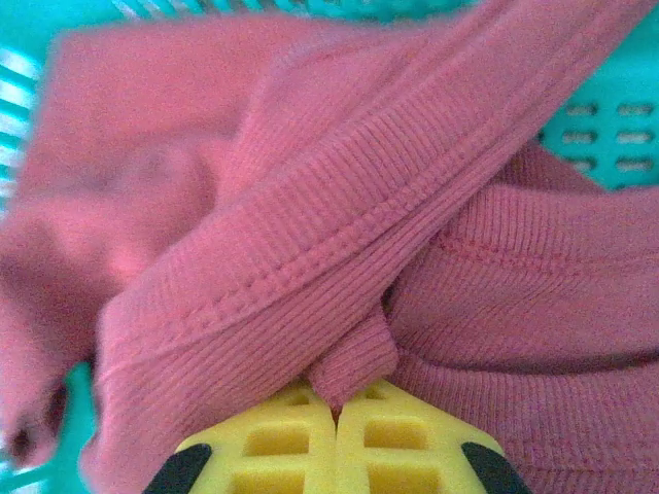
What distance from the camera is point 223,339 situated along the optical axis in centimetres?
7.5

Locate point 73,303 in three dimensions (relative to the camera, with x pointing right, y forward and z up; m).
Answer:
(-0.077, 0.119, -0.017)

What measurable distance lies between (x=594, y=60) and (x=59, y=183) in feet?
0.543

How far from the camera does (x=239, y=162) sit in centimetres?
9.7

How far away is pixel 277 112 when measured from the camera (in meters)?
0.096

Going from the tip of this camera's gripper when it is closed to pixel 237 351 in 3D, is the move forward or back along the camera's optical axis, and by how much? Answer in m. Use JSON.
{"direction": "back", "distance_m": 0.018}

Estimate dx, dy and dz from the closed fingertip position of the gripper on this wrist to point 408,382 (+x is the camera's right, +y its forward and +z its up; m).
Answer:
(0.018, 0.005, 0.002)

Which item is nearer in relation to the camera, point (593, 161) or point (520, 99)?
point (520, 99)

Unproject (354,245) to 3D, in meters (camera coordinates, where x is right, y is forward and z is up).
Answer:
(0.005, 0.079, 0.000)

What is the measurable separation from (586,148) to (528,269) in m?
0.054

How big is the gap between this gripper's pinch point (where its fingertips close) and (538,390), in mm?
50

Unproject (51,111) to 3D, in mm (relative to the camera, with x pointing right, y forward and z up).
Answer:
(-99, 141, 48)

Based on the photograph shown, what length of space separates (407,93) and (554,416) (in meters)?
0.083

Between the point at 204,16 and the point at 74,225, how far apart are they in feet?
0.256

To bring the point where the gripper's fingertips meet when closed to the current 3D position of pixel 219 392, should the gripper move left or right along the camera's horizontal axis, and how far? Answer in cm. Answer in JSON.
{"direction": "left", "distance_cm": 2.2}

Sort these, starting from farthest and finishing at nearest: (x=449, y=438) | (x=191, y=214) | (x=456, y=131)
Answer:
(x=191, y=214)
(x=456, y=131)
(x=449, y=438)

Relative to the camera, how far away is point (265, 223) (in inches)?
3.12

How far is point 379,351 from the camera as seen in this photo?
82 millimetres

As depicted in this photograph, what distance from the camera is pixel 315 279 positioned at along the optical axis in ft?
0.257

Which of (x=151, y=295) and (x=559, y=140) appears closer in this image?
(x=151, y=295)

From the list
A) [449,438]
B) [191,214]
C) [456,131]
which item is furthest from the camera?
[191,214]

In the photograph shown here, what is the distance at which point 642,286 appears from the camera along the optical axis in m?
0.104

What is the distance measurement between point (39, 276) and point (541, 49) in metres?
0.146

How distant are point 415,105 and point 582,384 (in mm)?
80

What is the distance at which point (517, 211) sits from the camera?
9.9cm

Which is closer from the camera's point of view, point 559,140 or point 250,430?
point 250,430

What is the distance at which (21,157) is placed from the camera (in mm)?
141
